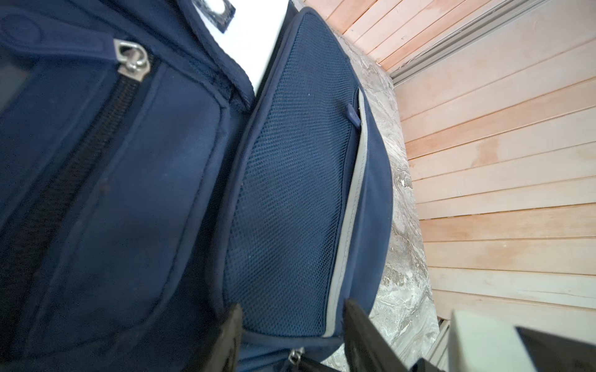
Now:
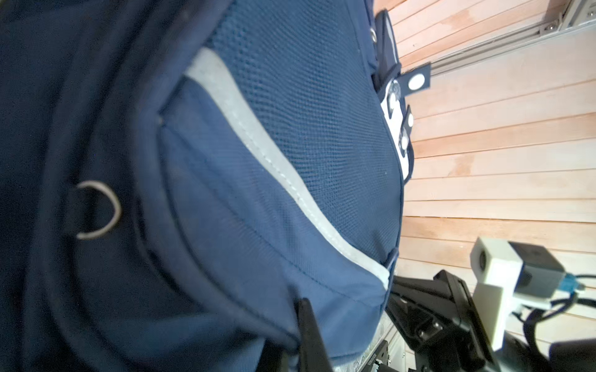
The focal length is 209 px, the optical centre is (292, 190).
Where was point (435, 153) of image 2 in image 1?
[452, 144]
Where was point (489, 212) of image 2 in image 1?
[532, 201]
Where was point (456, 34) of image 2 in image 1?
[448, 15]
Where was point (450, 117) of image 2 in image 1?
[461, 102]
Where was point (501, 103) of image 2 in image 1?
[519, 74]
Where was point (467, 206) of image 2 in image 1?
[502, 197]
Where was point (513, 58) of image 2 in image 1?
[523, 22]
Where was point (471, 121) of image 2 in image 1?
[486, 101]
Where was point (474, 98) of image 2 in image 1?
[485, 76]
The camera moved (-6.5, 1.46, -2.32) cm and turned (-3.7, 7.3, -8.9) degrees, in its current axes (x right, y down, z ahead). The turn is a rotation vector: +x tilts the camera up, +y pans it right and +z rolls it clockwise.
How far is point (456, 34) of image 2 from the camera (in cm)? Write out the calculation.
In image 1: (448, 15)
Lens distortion: small, but non-square pixels can throw off triangulation
Depth ≈ 56.6 cm
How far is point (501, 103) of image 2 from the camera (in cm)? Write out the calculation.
In image 1: (519, 74)
Lens distortion: small, but non-square pixels can throw off triangulation
Depth ≈ 58.8 cm
